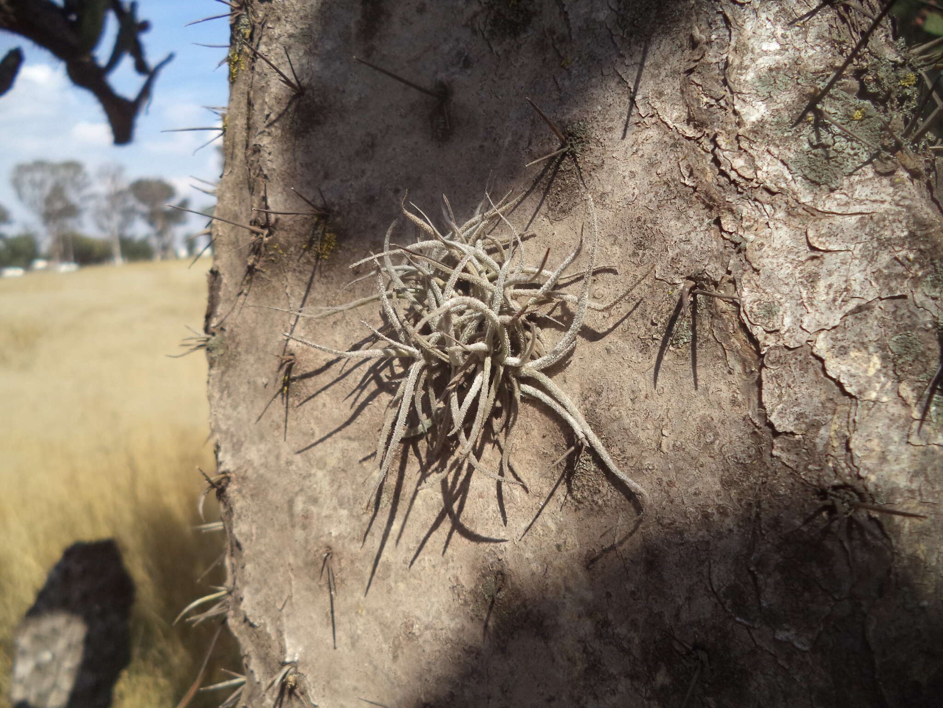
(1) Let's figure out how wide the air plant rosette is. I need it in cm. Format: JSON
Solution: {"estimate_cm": 9.1}
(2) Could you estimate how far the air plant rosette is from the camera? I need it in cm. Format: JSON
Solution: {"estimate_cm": 16.2}
